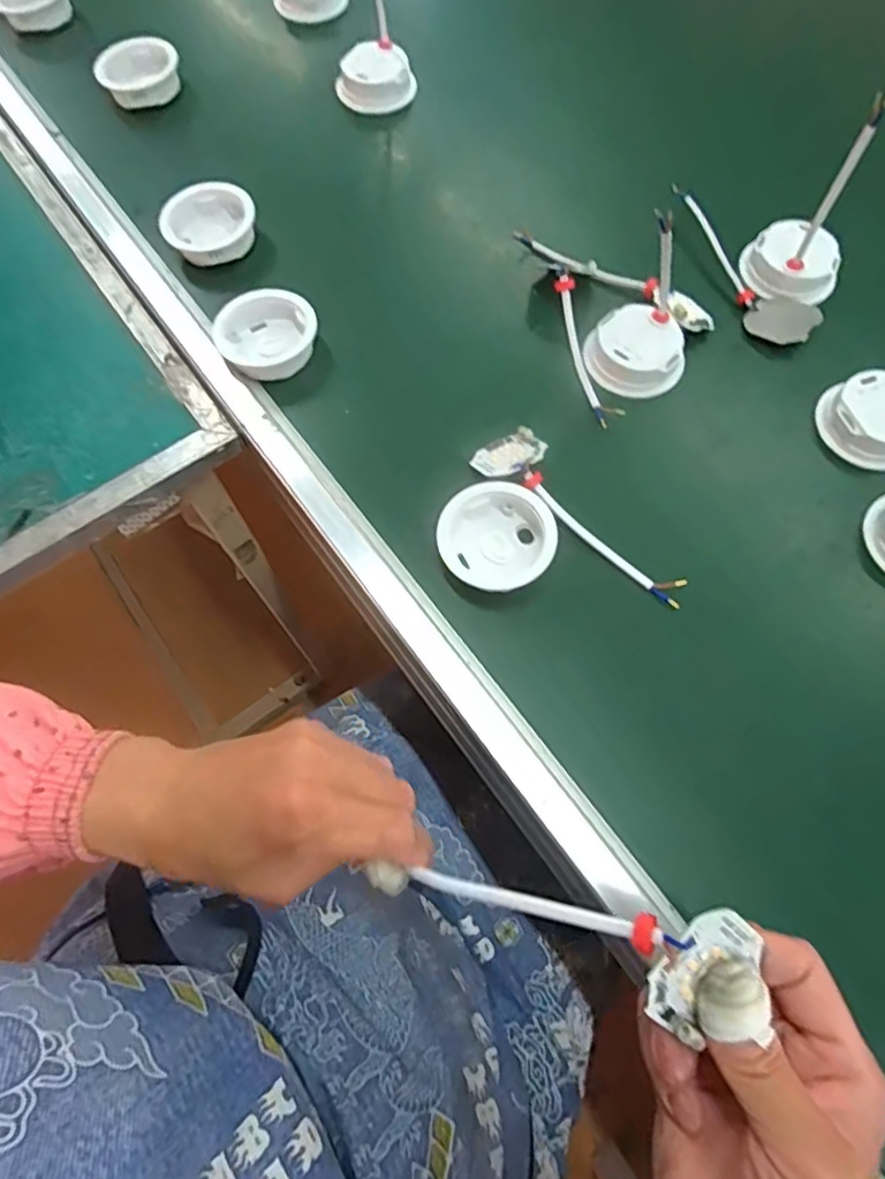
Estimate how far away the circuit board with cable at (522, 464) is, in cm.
41.3
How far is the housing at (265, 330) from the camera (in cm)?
47.5
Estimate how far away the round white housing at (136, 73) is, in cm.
58.1
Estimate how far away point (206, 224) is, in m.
0.501
